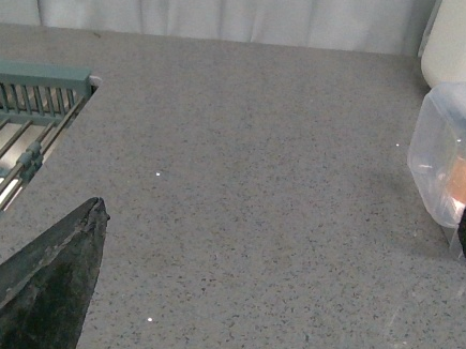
Compared with the jaws, the box at pixel (454, 154) is off to the right.
Along where the gripper points, the separation between its tips and the box at pixel (454, 154) is 20.4 cm.
